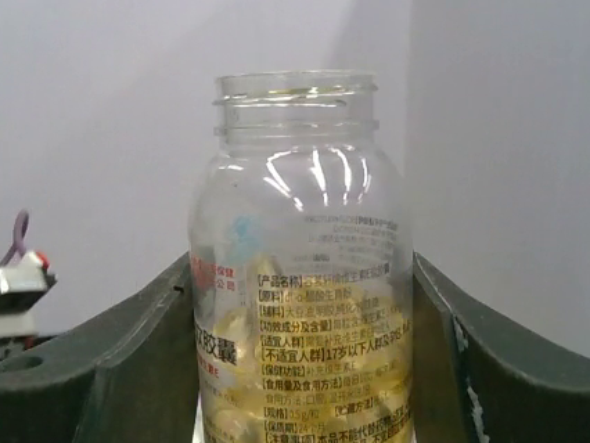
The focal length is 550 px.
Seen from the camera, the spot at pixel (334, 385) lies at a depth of 11 cm.
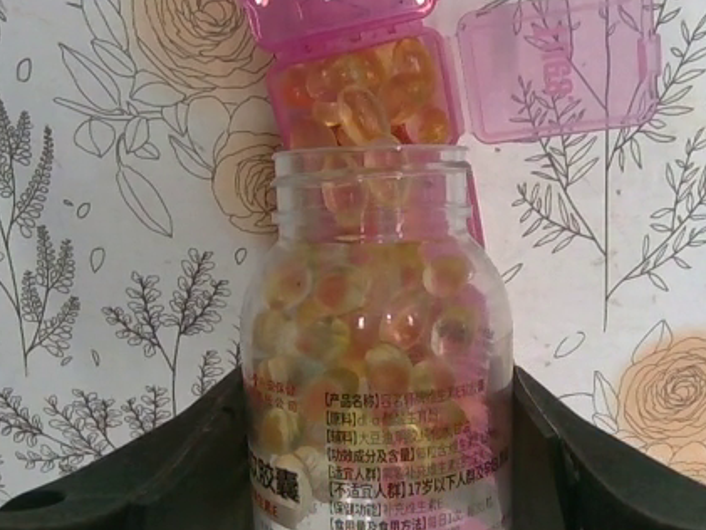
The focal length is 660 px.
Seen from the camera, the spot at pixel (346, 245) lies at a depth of 11 cm.
